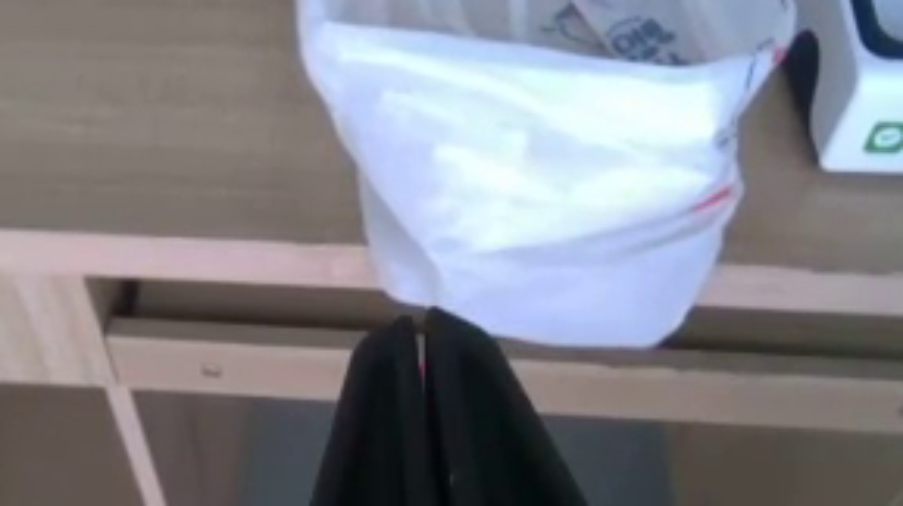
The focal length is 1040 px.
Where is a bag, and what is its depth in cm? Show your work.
Pixel: (548, 110)
Endpoints: (310, 81), (763, 81)
Apparent size = 763 - 310 = 453 px
Real size ≈ 17.3 cm
Depth = focal length · real size / apparent size = 1040 · 17.3 / 453 = 39.7 cm
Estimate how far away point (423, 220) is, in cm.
40.0
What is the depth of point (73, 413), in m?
1.11
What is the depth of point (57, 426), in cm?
109.8
